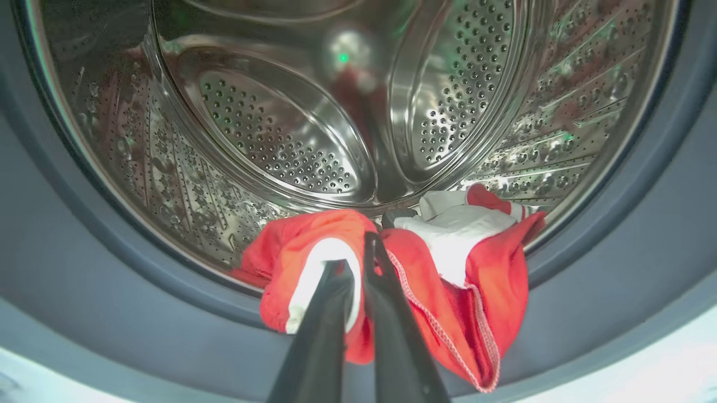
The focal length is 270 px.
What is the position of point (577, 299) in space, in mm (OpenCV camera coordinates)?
(105, 41, 128)

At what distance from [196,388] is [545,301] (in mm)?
186

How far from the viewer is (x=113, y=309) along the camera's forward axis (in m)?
0.135

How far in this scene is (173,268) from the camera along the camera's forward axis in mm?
179

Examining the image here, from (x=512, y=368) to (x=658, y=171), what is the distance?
0.109 m

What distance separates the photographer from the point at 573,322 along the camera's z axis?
12.5 cm

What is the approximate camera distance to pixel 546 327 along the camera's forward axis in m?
0.133

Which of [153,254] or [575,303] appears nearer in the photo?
[575,303]

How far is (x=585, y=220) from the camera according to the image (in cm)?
13.3

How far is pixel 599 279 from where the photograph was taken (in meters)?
0.122

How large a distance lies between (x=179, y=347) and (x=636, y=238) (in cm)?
22.8

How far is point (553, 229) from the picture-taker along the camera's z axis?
148mm

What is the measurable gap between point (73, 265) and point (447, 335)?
0.606 ft

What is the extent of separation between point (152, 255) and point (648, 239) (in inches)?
10.45

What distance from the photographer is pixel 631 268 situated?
112mm

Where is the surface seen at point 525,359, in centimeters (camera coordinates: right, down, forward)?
(8.3, 7.2, 13.3)

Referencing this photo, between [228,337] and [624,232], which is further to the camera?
[228,337]

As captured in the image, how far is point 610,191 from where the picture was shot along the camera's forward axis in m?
0.122

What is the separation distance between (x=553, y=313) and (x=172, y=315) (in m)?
0.208

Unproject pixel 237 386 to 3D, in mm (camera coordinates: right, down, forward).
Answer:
(-66, 92, 143)
